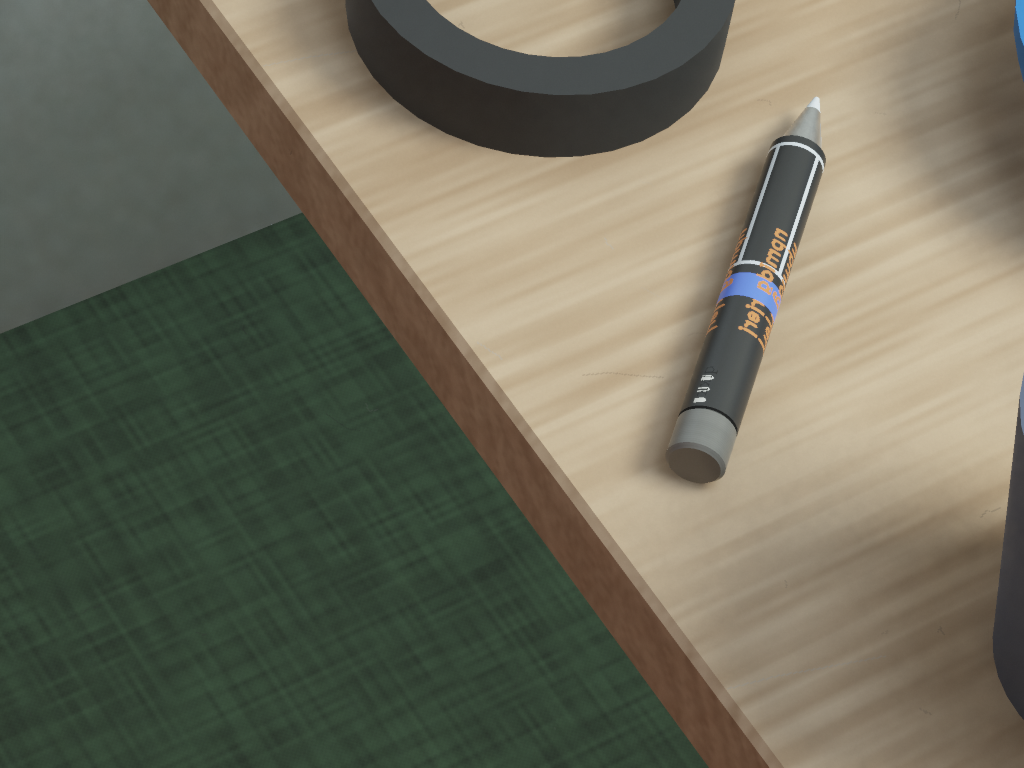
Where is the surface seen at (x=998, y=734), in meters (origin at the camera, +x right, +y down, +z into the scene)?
(0.113, 0.081, 0.826)

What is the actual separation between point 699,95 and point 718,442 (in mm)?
122

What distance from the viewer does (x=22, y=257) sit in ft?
5.24

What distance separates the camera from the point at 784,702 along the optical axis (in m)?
0.82

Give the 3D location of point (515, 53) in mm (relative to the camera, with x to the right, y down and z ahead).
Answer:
(1, -84, 907)

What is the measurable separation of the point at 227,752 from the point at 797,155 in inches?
26.26

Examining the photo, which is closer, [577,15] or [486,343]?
[486,343]

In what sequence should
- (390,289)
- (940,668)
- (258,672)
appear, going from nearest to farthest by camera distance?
(940,668) < (390,289) < (258,672)

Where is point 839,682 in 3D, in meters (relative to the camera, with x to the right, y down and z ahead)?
(0.076, 0.069, 0.830)

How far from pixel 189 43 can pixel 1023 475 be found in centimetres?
29.5

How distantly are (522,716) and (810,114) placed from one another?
0.65 meters

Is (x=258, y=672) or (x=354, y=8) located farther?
(x=258, y=672)

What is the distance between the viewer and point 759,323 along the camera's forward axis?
876mm

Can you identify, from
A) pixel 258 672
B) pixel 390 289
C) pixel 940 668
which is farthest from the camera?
pixel 258 672

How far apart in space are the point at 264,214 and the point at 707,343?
82.6 centimetres

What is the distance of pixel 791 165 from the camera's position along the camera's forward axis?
2.975 feet

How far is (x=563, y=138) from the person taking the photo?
0.91 meters

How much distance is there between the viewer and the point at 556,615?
5.154ft

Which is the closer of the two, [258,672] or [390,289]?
[390,289]

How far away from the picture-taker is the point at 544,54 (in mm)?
941

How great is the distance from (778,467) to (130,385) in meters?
0.79

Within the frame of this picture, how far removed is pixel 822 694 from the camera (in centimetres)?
82.8

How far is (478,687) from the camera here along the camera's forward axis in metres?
1.54
